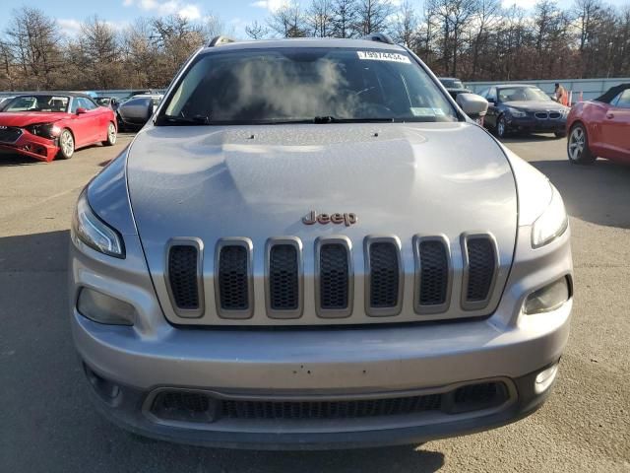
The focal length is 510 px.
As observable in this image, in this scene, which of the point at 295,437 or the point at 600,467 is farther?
the point at 600,467

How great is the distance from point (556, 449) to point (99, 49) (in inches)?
2545

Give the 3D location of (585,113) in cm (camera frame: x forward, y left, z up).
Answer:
(920, -486, 220)

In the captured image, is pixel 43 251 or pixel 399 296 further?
pixel 43 251

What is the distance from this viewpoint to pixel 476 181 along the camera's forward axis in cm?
214

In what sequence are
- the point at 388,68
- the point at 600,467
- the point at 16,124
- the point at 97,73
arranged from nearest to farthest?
the point at 600,467
the point at 388,68
the point at 16,124
the point at 97,73

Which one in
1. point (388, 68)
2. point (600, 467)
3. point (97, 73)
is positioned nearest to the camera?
point (600, 467)

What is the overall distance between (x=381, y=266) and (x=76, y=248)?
3.94 feet

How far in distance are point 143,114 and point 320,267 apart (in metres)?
2.55

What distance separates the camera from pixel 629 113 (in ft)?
25.7

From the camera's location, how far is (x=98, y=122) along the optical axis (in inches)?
546

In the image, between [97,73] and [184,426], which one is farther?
[97,73]

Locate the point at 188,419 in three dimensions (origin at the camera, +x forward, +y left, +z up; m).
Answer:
(1.81, 0.45, -0.65)

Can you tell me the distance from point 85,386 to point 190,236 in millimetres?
1478

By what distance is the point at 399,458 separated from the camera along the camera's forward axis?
221 centimetres

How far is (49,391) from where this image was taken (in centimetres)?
272

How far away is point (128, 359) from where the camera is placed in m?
1.75

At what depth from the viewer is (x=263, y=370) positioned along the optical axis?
1.69 m

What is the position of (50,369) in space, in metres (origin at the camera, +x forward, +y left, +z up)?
(2.94, 1.52, -0.76)

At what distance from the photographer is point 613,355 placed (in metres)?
3.00

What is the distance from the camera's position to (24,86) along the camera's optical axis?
55.1 m

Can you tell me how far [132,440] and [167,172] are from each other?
4.01ft

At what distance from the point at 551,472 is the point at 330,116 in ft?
7.05
